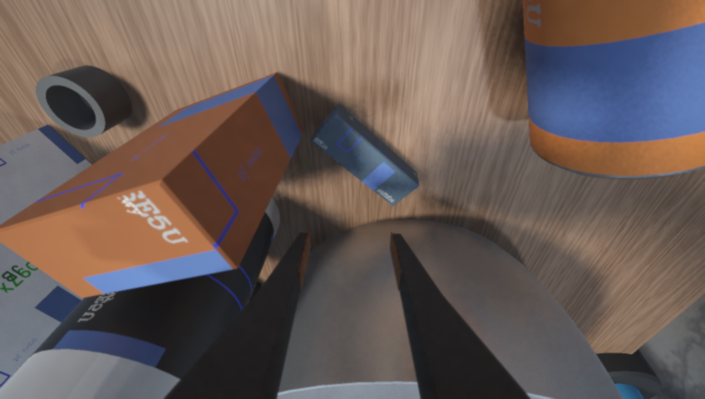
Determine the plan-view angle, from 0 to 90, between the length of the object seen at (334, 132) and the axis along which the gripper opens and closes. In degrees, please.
41
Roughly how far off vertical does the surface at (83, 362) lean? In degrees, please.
0
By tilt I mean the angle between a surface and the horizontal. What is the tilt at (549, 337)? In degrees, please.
89
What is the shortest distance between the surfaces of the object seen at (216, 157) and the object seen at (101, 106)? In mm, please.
25
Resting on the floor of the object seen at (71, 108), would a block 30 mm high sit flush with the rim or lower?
No
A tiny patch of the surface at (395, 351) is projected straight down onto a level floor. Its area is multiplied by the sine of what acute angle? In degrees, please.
0
